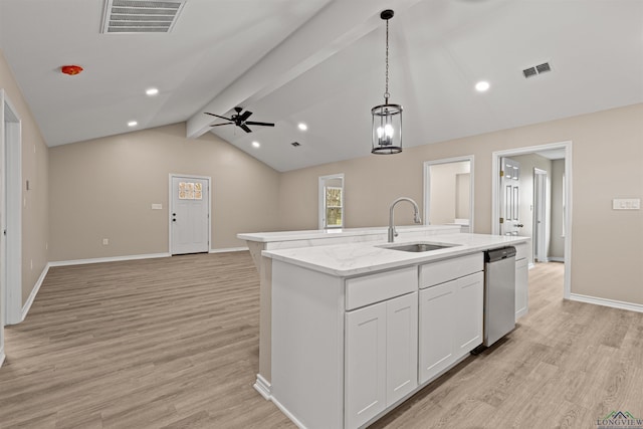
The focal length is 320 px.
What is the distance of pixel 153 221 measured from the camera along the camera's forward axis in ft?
23.9

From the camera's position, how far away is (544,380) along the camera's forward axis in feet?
6.82

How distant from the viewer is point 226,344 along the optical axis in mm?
2619

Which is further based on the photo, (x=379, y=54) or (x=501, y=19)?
(x=379, y=54)

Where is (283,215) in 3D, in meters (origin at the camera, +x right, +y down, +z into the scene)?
(-1.11, 0.03, 9.34)

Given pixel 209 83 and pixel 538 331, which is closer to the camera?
pixel 538 331

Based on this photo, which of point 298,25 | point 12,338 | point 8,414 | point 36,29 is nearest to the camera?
point 8,414

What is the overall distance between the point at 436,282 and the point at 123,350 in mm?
2425

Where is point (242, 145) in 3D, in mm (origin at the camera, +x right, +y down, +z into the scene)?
(-2067, -1817, 8320)

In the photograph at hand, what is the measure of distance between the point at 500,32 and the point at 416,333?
3067mm

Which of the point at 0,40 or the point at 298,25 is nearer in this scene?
the point at 0,40

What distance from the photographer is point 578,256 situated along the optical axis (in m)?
4.02

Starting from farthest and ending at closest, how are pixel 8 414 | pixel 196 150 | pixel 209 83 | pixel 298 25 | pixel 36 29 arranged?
pixel 196 150, pixel 209 83, pixel 298 25, pixel 36 29, pixel 8 414

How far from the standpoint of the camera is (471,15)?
9.82ft

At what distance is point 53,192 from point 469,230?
303 inches

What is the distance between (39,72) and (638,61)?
578 centimetres

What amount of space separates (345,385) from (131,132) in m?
7.48

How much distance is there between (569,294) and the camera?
4.05m

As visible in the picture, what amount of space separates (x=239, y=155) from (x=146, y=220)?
2.83 meters

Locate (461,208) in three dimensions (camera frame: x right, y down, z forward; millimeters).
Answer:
(3219, -138, 7293)

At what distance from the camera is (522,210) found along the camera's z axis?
6.05m

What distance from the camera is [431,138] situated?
5445 mm

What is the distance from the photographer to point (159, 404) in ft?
5.95
